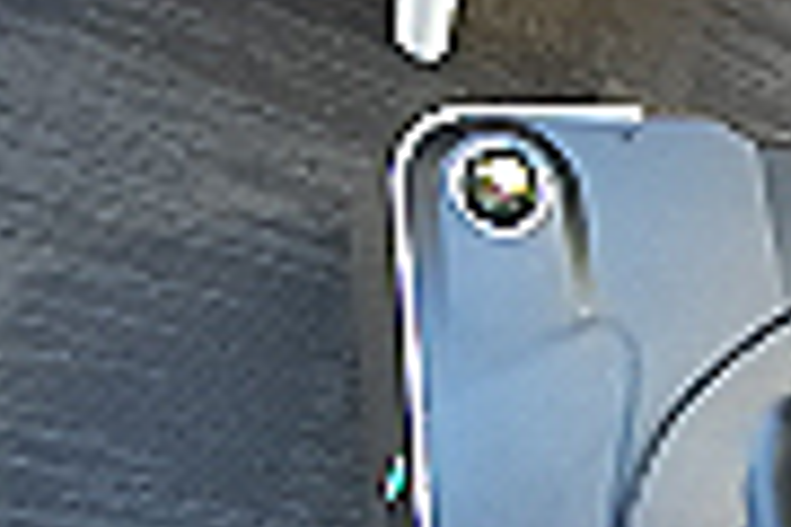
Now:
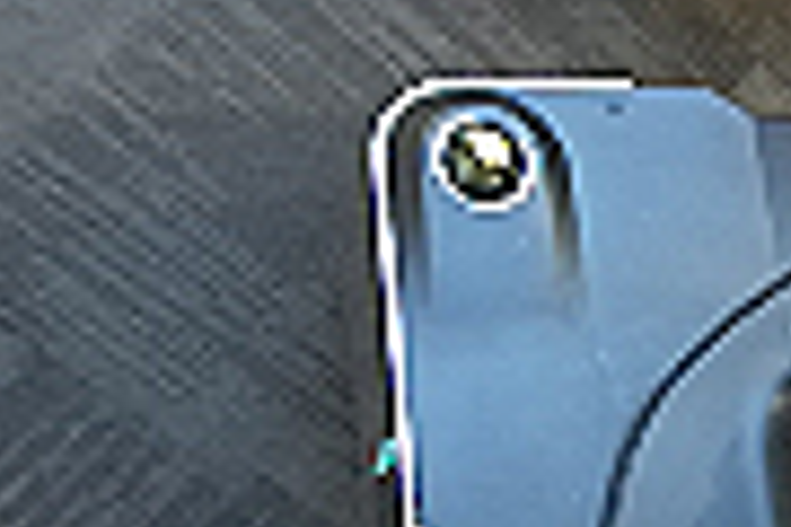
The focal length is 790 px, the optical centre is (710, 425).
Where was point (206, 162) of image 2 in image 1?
[141, 442]
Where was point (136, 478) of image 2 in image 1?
out of view
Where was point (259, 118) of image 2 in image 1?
[170, 375]
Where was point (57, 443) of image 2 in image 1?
out of view
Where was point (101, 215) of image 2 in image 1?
out of view
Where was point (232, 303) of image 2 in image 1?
out of view
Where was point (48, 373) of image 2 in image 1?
out of view
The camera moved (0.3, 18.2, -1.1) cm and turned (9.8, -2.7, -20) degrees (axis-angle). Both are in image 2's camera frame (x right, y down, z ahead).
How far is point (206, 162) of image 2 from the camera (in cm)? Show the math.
In image 1: (141, 442)
Lens distortion: small
With the camera's turn undone = (141, 442) rotated by (-9.8, 2.7, 20) degrees = (201, 389)
Disparity in y = 389 − 162 = 227 px
Pixels from centre = 389 − 425 = -36 px
Depth = (focal length × move down − pixels from centre × move ahead) ÷ disparity = (790 × 18.2 − (-36) × (-1.1)) ÷ 227 = (14378 − 39.6) ÷ 227 = 14338.4 ÷ 227 = 63.2 cm
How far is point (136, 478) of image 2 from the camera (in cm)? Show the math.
In image 1: out of view, so can't triangulate
Estimated depth ≈ 60.9 cm
